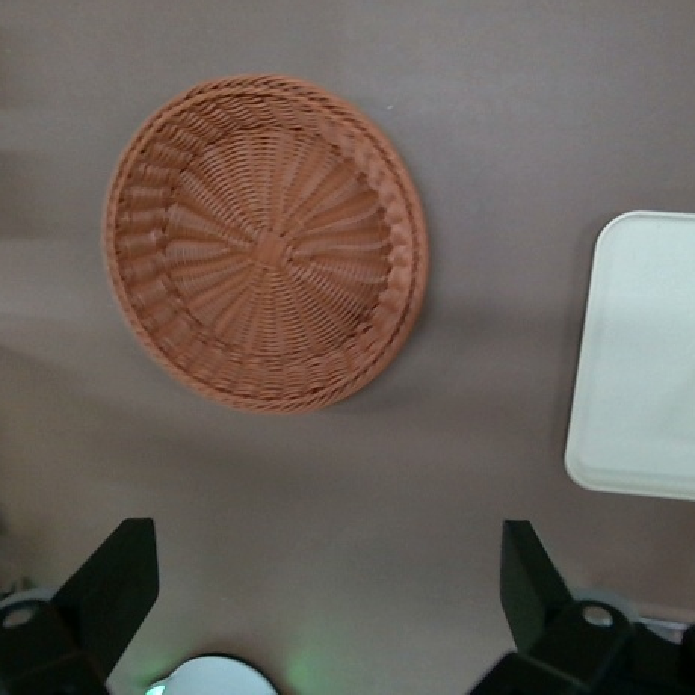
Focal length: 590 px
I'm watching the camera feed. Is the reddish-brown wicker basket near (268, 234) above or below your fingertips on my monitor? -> Above.
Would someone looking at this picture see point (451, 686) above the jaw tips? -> No.
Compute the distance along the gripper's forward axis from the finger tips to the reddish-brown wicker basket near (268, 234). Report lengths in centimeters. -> 39.9 cm.
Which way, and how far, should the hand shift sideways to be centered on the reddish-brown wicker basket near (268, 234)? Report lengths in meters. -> 0.087 m to the left.
